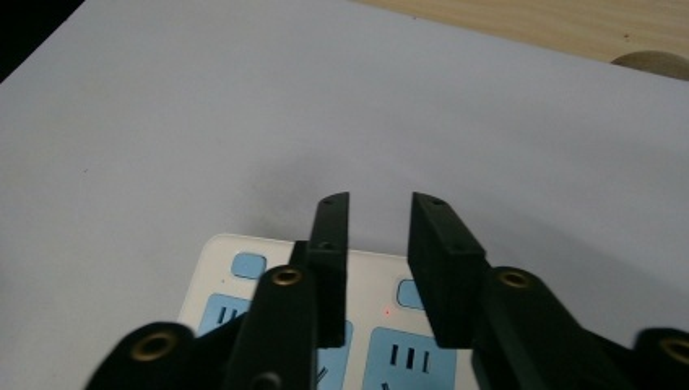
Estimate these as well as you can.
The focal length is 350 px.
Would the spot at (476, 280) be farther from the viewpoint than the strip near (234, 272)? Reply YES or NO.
NO

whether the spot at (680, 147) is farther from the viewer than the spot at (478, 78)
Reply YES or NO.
NO

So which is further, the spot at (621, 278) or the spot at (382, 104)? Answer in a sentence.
It's the spot at (382, 104).

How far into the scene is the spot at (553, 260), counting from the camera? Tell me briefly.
Roughly 16.4 centimetres from the viewpoint.

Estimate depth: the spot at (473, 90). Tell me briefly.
About 21.4 centimetres.

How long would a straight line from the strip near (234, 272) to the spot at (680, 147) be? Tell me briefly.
22.5 centimetres or so.

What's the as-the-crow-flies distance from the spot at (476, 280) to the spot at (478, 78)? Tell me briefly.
Roughly 17.7 centimetres in a straight line.

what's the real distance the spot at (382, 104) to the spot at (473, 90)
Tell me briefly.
Roughly 5.6 centimetres in a straight line.

